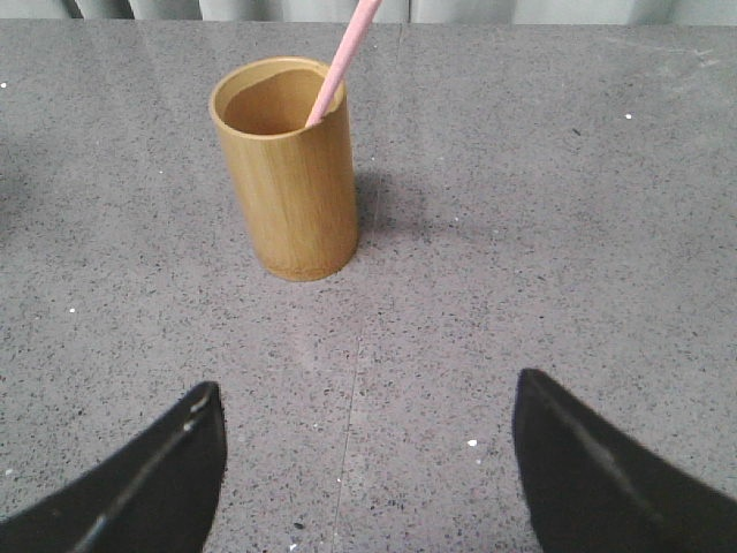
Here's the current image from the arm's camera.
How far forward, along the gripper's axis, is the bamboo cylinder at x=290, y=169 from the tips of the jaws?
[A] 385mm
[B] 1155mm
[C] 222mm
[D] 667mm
[C]
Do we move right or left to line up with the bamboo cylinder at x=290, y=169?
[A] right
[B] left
[B]
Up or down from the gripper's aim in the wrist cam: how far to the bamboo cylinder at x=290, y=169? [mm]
7mm up
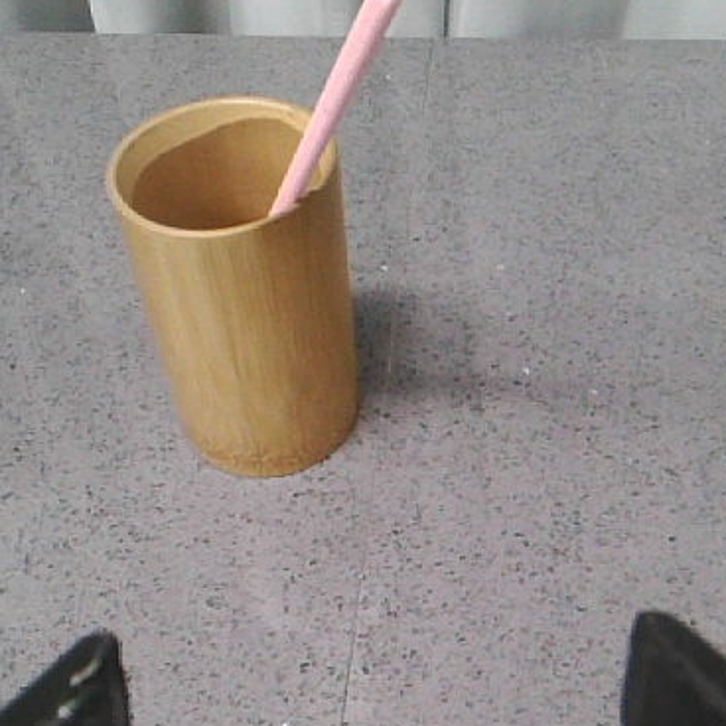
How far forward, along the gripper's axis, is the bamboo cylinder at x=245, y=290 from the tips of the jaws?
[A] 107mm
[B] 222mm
[B]
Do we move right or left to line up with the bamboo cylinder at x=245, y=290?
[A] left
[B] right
[A]
